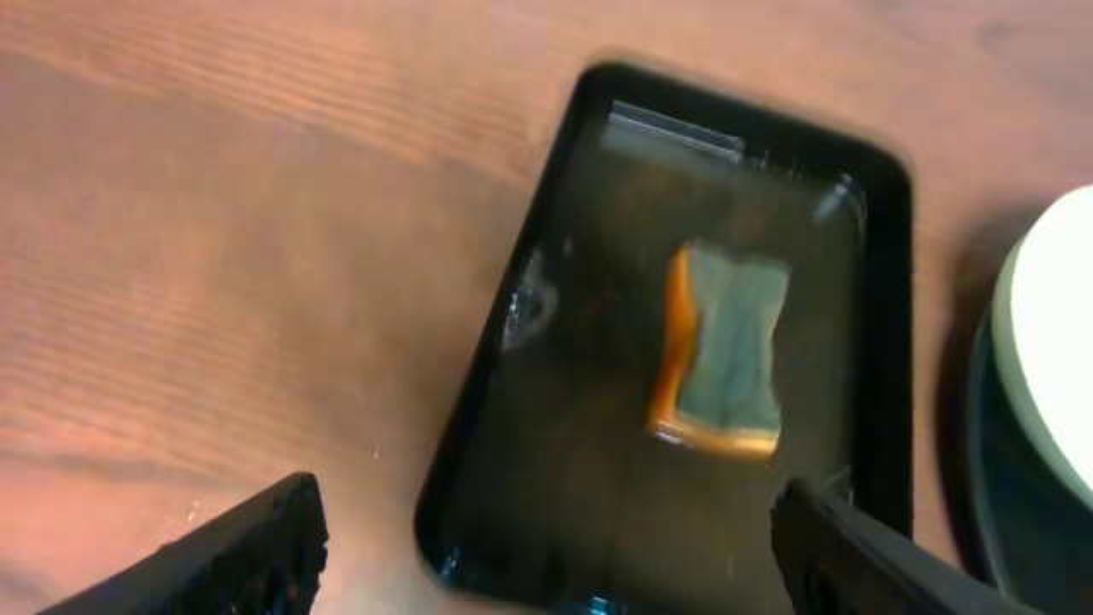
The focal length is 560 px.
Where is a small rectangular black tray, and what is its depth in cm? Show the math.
Position in the image: (586, 518)
Opposite edges: (490, 310), (909, 442)
Size in pixels = √((909 − 490)² + (442 − 310)²) = 439 px
Actual size ≈ 20.1 cm
Depth = focal length × actual size / size in pixels = 560 × 20.1 / 439 = 25.6 cm
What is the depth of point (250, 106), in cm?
30.3
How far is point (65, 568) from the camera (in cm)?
20.7
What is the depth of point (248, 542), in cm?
7.3
